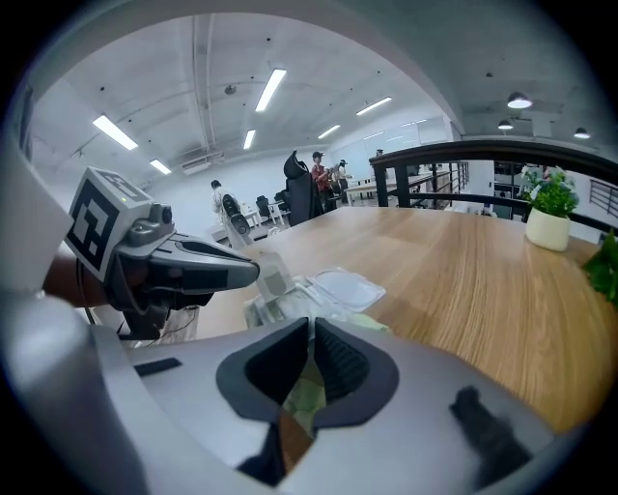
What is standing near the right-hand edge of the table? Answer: It is a potted plant with green leaves.
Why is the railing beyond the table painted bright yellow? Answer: It isn't yellow; it's dark, nearly black.
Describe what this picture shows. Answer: A fisheye view shows grippers by a wooden table with clear plastic items on it, in a large white room with people in the background.
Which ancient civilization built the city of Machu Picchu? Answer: Machu Picchu was built by the Inca.
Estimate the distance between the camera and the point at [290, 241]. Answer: 1.8 feet.
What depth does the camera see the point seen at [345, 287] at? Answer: 0.6 feet.
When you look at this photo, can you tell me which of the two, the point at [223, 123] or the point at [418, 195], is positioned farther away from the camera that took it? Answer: The point at [223, 123].
